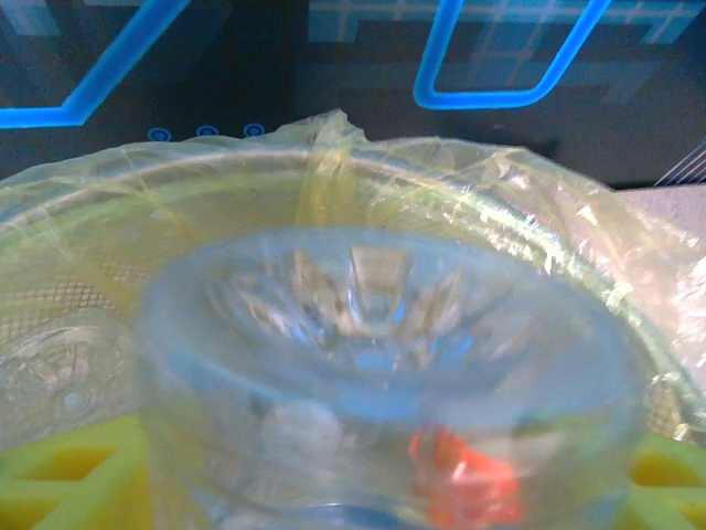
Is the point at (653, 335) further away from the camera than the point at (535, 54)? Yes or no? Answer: no
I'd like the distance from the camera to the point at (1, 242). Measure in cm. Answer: 12.2 centimetres
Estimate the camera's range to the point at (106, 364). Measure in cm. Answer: 14.6 centimetres
